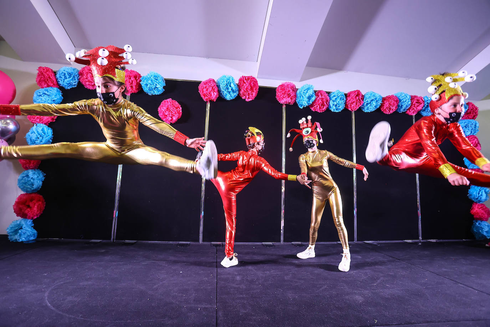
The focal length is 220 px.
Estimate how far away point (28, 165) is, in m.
3.627
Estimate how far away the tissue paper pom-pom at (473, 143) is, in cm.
416.0
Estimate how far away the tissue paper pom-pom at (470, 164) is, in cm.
450.8
